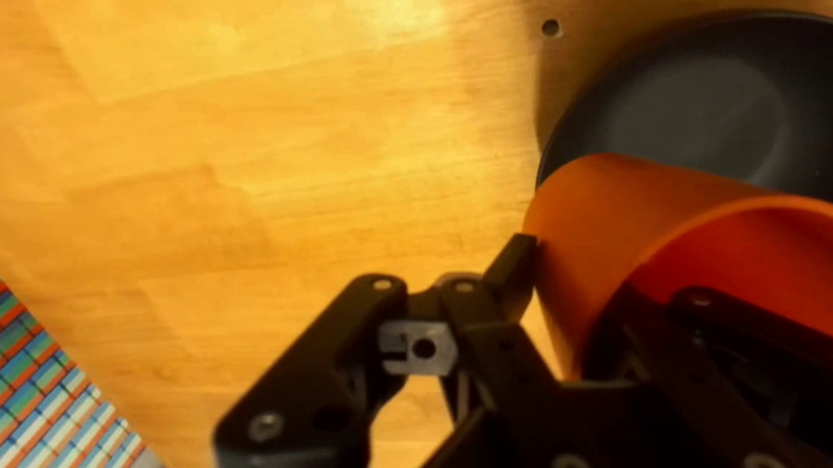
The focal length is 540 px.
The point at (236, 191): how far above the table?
0 mm
